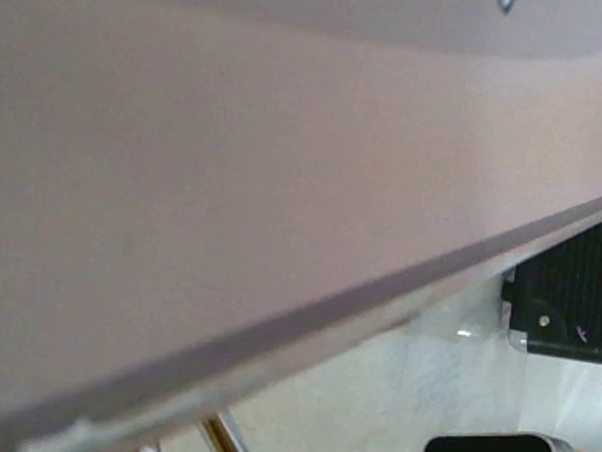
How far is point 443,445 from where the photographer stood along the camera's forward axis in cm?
21.1

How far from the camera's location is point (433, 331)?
0.346 m

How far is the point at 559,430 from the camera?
604 millimetres

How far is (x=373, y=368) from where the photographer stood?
0.926ft

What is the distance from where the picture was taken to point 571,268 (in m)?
0.435

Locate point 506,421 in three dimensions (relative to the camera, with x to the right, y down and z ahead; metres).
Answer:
(0.157, 0.149, 0.517)

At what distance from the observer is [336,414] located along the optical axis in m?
0.255

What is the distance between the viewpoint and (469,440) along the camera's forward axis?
208mm

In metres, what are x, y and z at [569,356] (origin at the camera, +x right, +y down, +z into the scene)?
(0.170, 0.083, 0.435)

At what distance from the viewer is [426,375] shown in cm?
34.3

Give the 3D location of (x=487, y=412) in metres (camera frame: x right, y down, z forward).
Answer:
(0.127, 0.127, 0.463)

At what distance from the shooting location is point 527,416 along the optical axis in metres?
0.618
